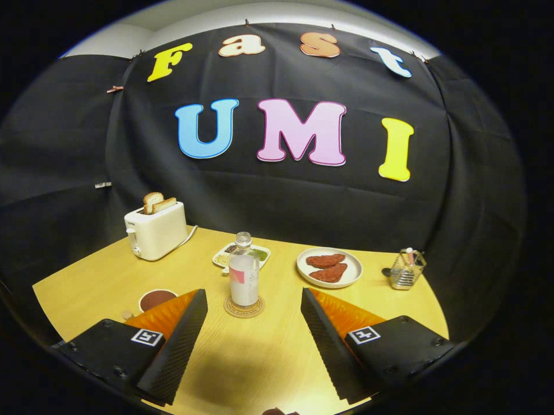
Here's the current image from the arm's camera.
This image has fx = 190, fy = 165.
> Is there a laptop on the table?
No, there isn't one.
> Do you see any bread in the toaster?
Yes, there is bread sticking out of the top of the toaster.
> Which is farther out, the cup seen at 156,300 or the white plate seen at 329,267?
the white plate
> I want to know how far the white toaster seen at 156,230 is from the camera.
48.4 cm
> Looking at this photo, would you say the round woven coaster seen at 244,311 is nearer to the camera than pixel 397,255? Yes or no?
yes
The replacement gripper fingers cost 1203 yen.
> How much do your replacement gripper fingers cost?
1203 yen
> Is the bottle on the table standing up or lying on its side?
The bottle is standing upright.
